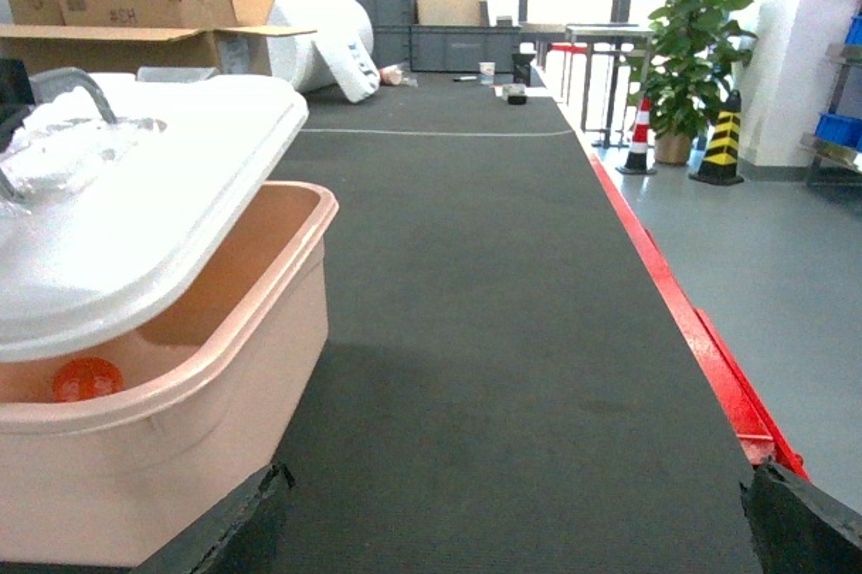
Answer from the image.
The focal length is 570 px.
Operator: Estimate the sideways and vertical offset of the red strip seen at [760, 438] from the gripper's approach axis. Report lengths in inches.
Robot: Move 8.7 inches right and 8.4 inches down.
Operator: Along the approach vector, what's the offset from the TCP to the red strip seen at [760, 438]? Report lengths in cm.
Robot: 28.0 centimetres more.
